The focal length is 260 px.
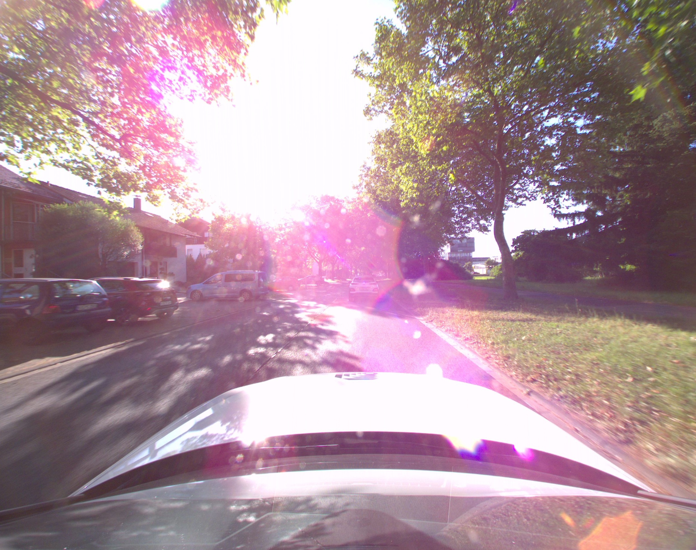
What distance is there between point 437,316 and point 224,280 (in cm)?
1279

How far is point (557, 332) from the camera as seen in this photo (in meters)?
5.75

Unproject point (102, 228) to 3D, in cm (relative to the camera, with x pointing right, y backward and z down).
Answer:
(-1438, -1494, -254)

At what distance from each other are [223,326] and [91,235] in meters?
13.0

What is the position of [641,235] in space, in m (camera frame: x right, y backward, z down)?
(19.38, -17.50, -2.52)

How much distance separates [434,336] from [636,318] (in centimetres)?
526

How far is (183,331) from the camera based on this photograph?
24.3 feet

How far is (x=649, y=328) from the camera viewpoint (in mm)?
5560

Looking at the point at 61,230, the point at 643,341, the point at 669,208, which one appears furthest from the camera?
the point at 669,208

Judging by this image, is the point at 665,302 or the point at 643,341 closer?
the point at 643,341

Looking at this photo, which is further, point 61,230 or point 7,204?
point 7,204

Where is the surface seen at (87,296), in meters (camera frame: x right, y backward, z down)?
(-6.62, -6.50, 0.57)

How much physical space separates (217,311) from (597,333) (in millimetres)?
12343

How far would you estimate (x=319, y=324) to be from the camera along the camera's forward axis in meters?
8.16

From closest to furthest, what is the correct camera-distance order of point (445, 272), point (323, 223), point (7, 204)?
point (7, 204)
point (323, 223)
point (445, 272)

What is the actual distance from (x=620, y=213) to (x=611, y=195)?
210 centimetres

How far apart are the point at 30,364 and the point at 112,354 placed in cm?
107

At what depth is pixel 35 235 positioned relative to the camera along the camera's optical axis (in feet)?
47.3

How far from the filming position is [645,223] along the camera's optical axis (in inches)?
750

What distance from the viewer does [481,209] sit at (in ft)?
46.3

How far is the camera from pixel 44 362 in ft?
15.4

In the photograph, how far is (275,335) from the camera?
6.86m

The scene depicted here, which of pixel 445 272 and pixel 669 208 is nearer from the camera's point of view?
pixel 669 208
